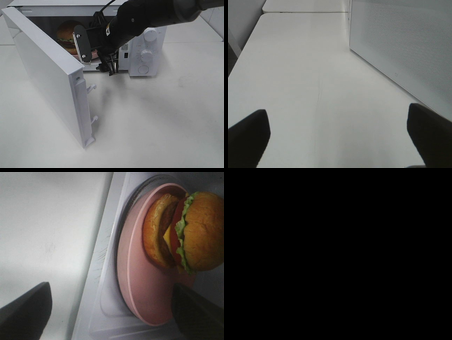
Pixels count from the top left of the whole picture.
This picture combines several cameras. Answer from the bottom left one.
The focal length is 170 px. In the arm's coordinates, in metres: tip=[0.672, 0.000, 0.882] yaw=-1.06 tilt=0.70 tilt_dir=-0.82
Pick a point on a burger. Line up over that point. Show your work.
Burger: pixel (196, 231)
Where the gripper would land: (44, 257)
Offset right in the picture ~ 0.127 m
Offset up in the picture ~ 0.034 m
Picture right, in the arm's axes = (cos(yaw), sin(yaw)) = (cos(-1.06), sin(-1.06)) = (0.489, -0.872)
Picture up, in the arm's axes = (-sin(yaw), cos(yaw)) = (0.872, 0.489)
Move = offset right * picture right + offset up * picture up = 0.127 * (0.489, -0.872) + 0.034 * (0.872, 0.489) = (0.092, -0.094) m
Target = tip + move = (0.672, 0.000) + (0.092, -0.094) = (0.764, -0.094) m
Length of the move = sqrt(0.092**2 + (-0.094)**2) = 0.132 m
Lined up already (within 0.02 m)? 0.132 >= 0.02, so no
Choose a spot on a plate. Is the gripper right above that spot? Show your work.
Plate: pixel (140, 287)
Where the gripper would land: (44, 257)
Offset right in the picture ~ 0.121 m
Offset up in the picture ~ -0.056 m
Picture right, in the arm's axes = (cos(yaw), sin(yaw)) = (cos(-1.06), sin(-1.06)) = (0.489, -0.872)
Picture up, in the arm's axes = (-sin(yaw), cos(yaw)) = (0.872, 0.489)
Move = offset right * picture right + offset up * picture up = 0.121 * (0.489, -0.872) + (-0.056) * (0.872, 0.489) = (0.010, -0.133) m
Target = tip + move = (0.672, 0.000) + (0.010, -0.133) = (0.682, -0.133) m
Length of the move = sqrt(0.010**2 + (-0.133)**2) = 0.133 m
Lined up (within 0.02 m)? 0.133 >= 0.02, so no
